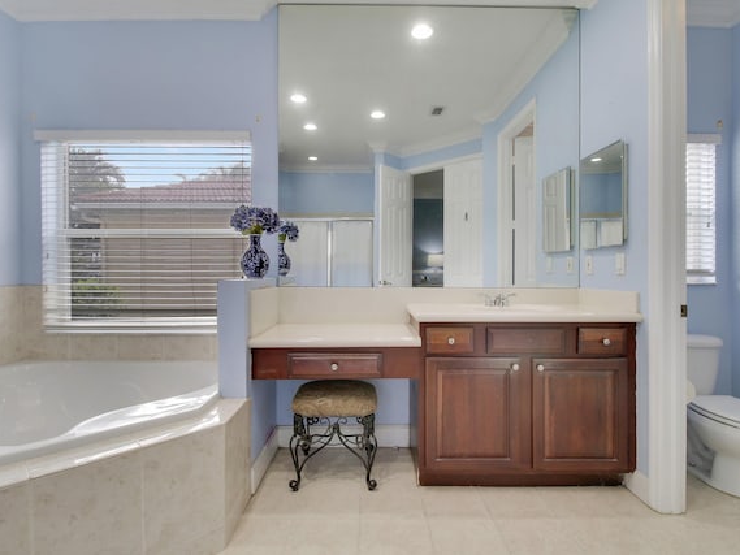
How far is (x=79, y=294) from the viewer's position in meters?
2.35

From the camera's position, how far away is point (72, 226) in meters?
2.34

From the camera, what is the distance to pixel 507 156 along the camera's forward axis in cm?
238

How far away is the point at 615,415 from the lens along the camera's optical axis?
1.86 meters

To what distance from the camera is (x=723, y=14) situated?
2.37 m

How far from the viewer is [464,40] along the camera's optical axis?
2269 millimetres

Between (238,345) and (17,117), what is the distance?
205 cm

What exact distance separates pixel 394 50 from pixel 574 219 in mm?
1483

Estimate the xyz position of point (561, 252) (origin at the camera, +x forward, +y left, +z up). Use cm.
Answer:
(238, -119, 15)

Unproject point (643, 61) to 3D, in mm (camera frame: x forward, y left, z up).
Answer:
(1766, -1257, 994)

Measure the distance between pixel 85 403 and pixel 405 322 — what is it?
6.23ft

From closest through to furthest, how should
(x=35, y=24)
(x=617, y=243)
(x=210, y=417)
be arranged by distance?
(x=210, y=417)
(x=617, y=243)
(x=35, y=24)

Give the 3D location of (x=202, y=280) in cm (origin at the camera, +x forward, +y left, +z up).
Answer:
(238, 105, -2)

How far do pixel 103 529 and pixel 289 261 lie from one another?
1487 mm

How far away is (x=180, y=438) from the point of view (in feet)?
4.61

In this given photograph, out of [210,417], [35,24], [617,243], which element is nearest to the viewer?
[210,417]

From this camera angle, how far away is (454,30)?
2253 mm

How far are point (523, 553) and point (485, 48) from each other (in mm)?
2588

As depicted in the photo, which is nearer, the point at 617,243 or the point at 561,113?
the point at 617,243

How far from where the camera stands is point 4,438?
1926mm

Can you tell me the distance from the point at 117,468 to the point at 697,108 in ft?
11.8

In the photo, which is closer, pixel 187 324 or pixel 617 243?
pixel 617 243

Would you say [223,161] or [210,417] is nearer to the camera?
[210,417]
